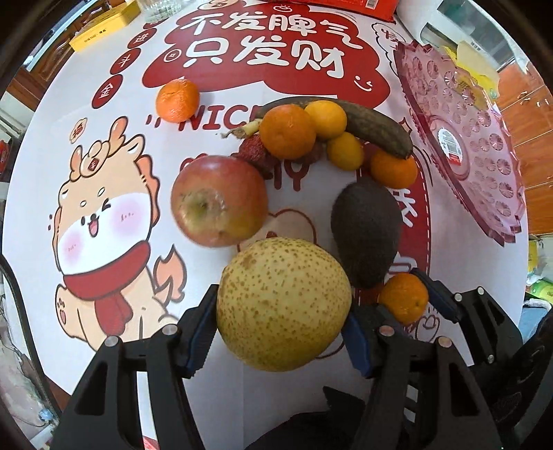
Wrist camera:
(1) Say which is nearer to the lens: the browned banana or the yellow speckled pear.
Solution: the yellow speckled pear
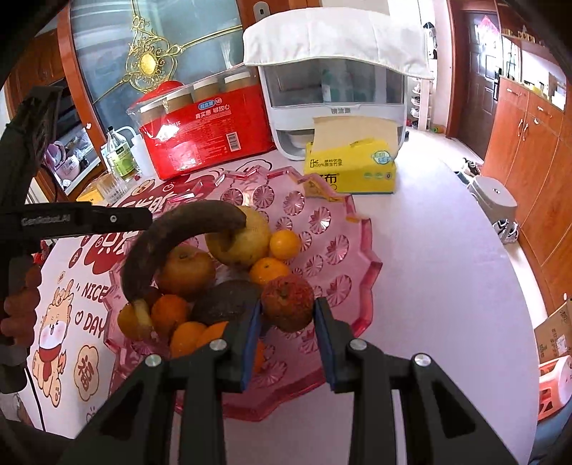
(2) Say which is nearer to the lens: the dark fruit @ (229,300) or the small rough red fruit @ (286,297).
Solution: the small rough red fruit
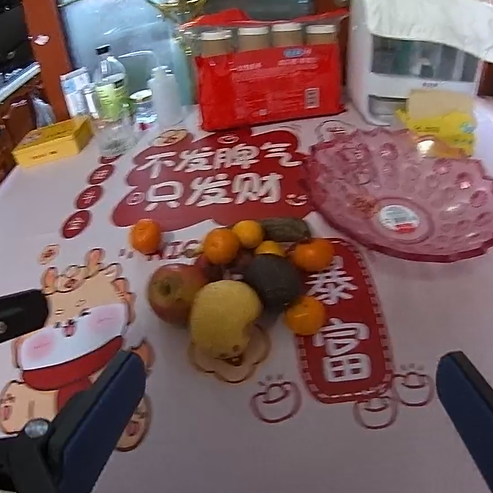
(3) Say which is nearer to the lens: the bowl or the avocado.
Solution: the avocado
